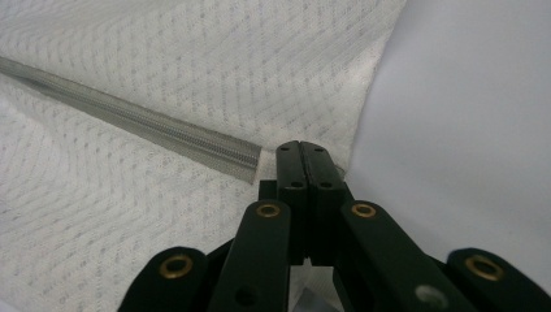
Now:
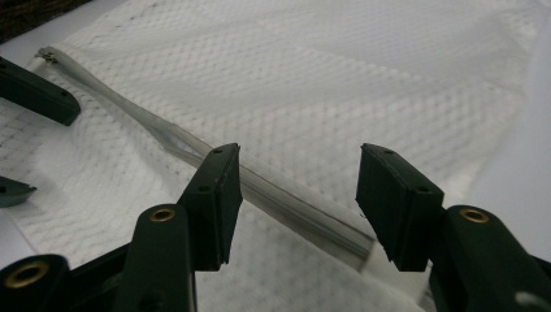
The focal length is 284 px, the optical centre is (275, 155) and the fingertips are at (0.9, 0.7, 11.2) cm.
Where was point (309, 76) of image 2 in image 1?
out of view
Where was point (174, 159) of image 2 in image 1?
[52, 102]
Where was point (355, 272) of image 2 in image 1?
[245, 183]
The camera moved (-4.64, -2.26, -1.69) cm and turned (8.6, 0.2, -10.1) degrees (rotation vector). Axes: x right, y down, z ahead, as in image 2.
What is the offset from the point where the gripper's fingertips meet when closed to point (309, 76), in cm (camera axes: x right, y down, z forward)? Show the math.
In image 1: out of view, so can't triangulate
Estimated depth ≈ 19.9 cm
Right of the camera = (x - centre x) * depth / focal length = (309 - 275) * 19.9 / 284 = 2.4 cm
Down from the camera = (y - centre y) * depth / focal length = (76 - 155) * 19.9 / 284 = -5.5 cm
Offset = (right, down, depth) - fingertips = (2.4, -5.5, 19.9) - (0.9, 0.7, 11.2) = (1.5, -6.2, 8.7) cm
Between the fingers? no
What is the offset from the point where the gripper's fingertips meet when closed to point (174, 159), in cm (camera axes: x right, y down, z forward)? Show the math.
In image 1: (52, 102)
Lens distortion: small
Corrected for the turn = (52, 102) rotated by (-8.6, -0.2, 10.1) degrees = (65, 108)
Shift in x = 65 - 174 = -109 px
Pixels from centre = 65 - 275 = -210 px
Depth = (focal length * move right - pixels from centre * move ahead) / shift = (284 * (-4.64) - (-210) * (-1.69)) / (-109) = (-1317.76 - 354.9) / (-109) = -1672.66 / (-109) = 15.3 cm
Right of the camera = (x - centre x) * depth / focal length = (174 - 275) * 15.3 / 284 = -5.4 cm
Down from the camera = (y - centre y) * depth / focal length = (159 - 155) * 15.3 / 284 = 0.2 cm
Offset = (right, down, depth) - fingertips = (-5.4, 0.2, 15.3) - (0.9, 0.7, 11.2) = (-6.3, -0.5, 4.1) cm
Between the fingers? no
